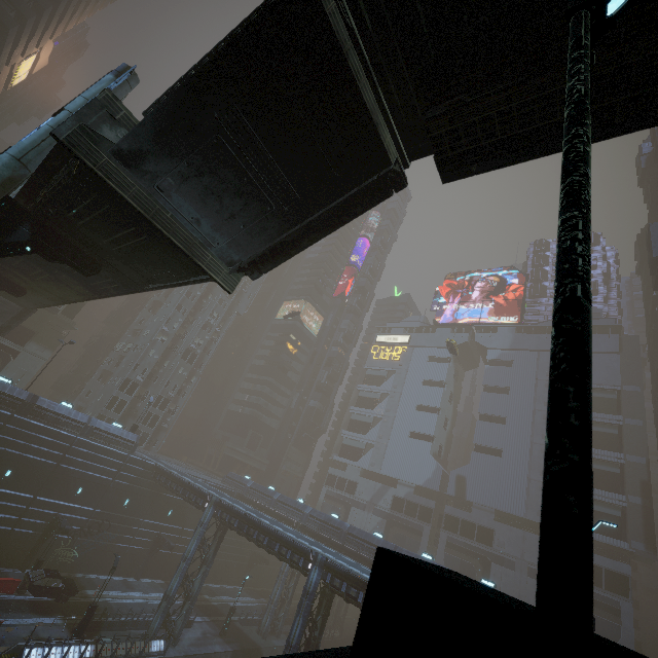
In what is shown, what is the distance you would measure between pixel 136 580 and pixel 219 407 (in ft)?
127

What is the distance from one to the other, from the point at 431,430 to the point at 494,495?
50.2 feet

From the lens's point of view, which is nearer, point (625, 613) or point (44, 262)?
point (44, 262)

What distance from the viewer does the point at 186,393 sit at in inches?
2376

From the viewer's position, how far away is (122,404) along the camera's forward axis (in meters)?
50.8

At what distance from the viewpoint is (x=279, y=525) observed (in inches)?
1150

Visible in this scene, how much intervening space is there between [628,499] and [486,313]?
1571 inches

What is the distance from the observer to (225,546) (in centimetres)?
4872

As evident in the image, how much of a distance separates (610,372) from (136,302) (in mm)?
89162

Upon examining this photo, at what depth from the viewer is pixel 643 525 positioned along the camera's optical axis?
4625cm

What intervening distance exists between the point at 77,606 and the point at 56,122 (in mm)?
38582

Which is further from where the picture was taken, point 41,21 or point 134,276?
point 41,21

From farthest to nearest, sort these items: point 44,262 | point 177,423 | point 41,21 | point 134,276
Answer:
point 177,423, point 41,21, point 44,262, point 134,276

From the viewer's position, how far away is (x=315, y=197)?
30.7ft

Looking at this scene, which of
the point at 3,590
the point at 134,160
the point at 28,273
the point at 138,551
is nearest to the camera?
the point at 134,160

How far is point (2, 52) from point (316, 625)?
75.4 m

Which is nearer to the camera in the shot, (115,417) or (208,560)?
(208,560)

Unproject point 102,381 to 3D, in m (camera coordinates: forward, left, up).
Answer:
(57.59, 39.69, -9.27)

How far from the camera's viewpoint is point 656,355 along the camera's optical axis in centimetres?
5744

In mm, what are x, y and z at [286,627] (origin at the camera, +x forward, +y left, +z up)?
(42969, 5573, -39008)

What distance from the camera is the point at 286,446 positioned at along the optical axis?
7531 cm

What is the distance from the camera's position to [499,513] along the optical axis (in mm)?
55531

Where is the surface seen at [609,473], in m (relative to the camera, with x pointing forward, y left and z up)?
(49.38, -42.05, -21.68)
